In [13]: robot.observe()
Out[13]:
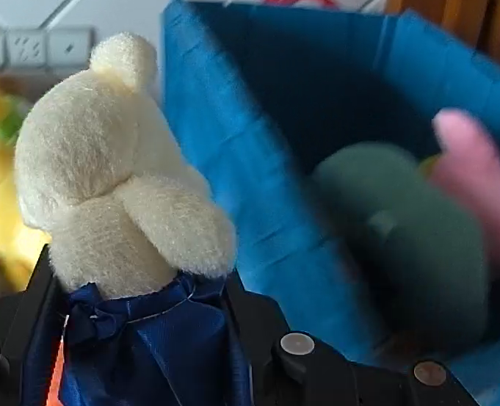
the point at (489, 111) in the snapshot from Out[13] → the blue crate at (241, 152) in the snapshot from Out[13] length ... 407 mm
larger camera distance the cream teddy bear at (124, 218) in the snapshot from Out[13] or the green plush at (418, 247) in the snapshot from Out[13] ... the green plush
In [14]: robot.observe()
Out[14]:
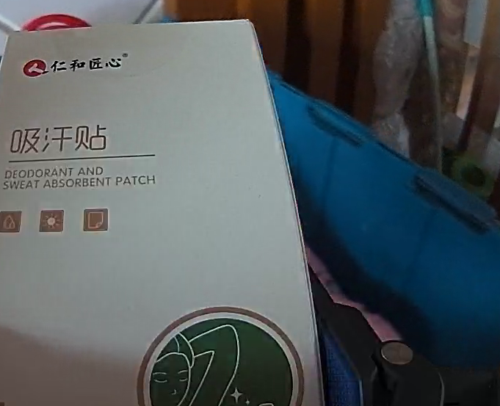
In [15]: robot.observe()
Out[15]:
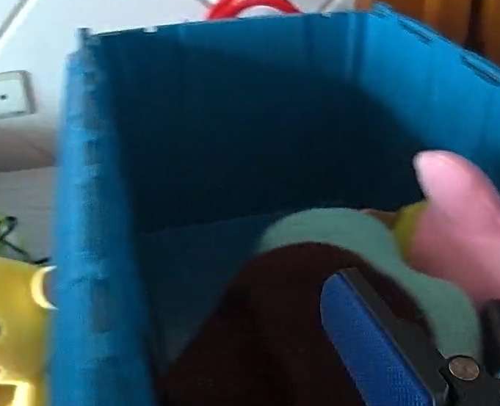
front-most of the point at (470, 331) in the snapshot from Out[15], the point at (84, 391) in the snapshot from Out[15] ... the point at (84, 391) in the snapshot from Out[15]
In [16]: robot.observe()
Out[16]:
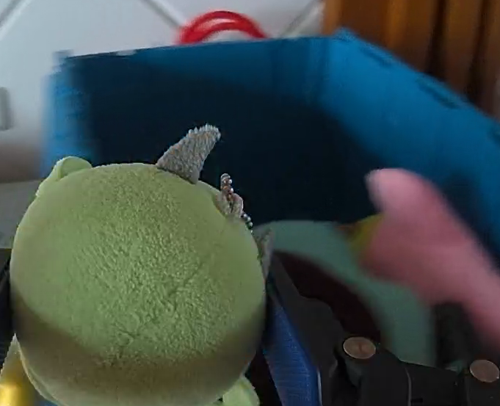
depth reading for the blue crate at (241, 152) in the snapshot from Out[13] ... 290 mm
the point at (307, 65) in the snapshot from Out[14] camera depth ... 869 mm
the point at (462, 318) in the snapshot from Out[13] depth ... 378 mm
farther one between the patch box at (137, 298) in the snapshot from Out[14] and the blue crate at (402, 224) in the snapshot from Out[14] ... the blue crate
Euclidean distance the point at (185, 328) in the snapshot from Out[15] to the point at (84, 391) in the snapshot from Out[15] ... 380 mm
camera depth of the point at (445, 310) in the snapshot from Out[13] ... 375 mm
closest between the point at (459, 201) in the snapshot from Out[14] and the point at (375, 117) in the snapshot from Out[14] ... the point at (459, 201) in the snapshot from Out[14]
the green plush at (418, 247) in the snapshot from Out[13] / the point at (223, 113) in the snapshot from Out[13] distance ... 205 mm
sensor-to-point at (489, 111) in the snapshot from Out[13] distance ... 527 mm
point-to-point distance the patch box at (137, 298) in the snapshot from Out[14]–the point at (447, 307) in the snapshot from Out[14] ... 267 mm
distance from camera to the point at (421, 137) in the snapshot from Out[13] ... 657 mm
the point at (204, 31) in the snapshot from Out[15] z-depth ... 507 mm
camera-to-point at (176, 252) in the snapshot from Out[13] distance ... 92 mm
